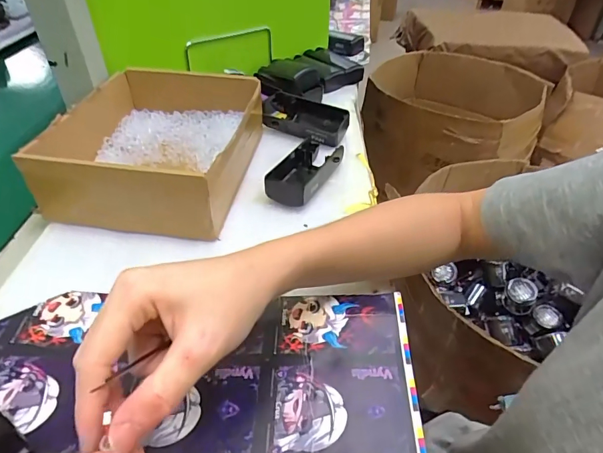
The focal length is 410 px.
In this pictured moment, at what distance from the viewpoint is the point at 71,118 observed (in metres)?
0.402

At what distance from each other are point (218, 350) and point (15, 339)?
18.6 cm

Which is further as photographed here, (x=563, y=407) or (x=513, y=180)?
(x=513, y=180)

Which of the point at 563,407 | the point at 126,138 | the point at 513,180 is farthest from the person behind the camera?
the point at 126,138

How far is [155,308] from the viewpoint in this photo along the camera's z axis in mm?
194

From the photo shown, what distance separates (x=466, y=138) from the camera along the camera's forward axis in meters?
1.049

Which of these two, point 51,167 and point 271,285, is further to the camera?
point 51,167

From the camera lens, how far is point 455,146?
1.073 m

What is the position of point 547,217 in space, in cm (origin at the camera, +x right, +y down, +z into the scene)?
(16.1, -0.6, 26.8)

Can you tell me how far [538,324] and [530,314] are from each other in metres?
0.023

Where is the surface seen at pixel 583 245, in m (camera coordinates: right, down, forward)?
(0.176, 0.012, 0.254)

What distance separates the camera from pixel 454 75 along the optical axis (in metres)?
1.441

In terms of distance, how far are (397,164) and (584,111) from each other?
23.47 inches

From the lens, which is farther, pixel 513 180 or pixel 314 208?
pixel 314 208

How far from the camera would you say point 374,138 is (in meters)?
1.140

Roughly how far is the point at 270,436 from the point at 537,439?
15.1cm

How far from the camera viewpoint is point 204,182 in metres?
0.328

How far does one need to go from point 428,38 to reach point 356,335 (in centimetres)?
136.4

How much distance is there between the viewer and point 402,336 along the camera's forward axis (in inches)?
11.20

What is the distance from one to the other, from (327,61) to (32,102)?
0.647 m

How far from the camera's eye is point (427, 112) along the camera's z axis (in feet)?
3.410

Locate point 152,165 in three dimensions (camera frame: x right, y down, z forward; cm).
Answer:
(-16.7, -6.9, 46.0)

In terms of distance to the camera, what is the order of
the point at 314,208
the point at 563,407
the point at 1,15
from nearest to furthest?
the point at 563,407
the point at 314,208
the point at 1,15
